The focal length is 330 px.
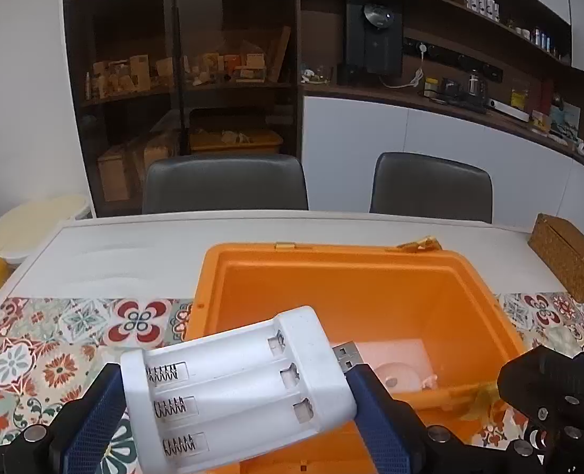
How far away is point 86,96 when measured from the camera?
102.6cm

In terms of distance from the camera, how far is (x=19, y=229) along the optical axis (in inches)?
43.96

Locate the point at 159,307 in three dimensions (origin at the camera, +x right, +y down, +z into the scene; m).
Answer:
(-0.194, 0.102, 0.446)

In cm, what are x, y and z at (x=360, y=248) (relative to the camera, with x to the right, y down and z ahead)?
(7.4, 1.1, 34.5)

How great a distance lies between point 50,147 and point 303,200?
1387mm

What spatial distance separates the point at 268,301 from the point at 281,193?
1.407ft

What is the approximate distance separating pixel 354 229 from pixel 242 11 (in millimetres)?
1149

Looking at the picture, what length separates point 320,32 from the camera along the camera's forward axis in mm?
1283

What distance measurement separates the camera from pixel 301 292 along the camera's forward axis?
0.350 m

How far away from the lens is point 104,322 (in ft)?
1.333

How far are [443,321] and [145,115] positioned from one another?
132.8cm

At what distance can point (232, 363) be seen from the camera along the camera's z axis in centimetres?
10.8

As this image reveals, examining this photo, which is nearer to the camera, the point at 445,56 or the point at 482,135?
the point at 482,135

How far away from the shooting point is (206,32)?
1.214 m

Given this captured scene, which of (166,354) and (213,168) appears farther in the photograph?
(213,168)

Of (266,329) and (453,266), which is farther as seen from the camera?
(453,266)

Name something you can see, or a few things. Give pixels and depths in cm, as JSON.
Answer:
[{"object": "white battery charger", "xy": [241, 394], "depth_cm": 10.0}, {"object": "orange bin", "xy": [352, 325], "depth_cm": 38.2}]

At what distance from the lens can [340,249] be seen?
341mm
